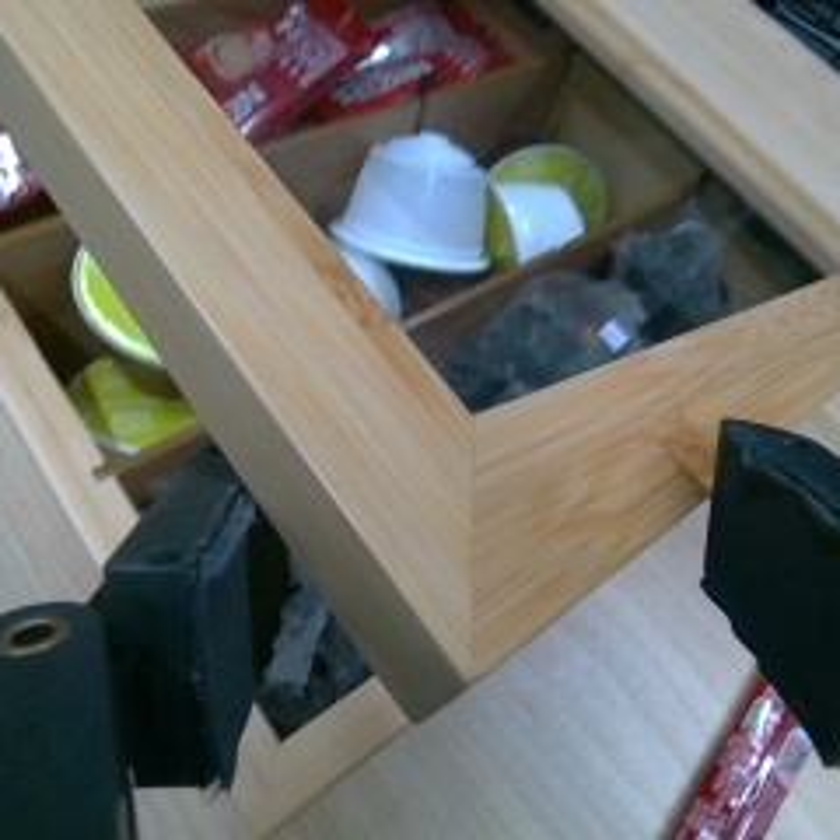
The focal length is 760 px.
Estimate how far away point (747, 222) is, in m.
0.249
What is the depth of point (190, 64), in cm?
24.7
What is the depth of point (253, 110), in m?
0.236
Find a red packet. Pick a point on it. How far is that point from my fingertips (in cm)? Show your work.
Where the fingertips would meet: pixel (492, 478), depth: about 11.2 cm
Red packet: pixel (743, 771), depth: about 22.6 cm
Forward = object depth - fingertip depth = 22.6 - 11.2 = 11.4 cm
Right of the fingertips: about 8.4 cm
Down from the fingertips: about 9.6 cm
Straight-line distance = sqrt(forward^2 + right^2 + down^2) = sqrt(11.4^2 + 8.4^2 + 9.6^2) = 17.1 cm
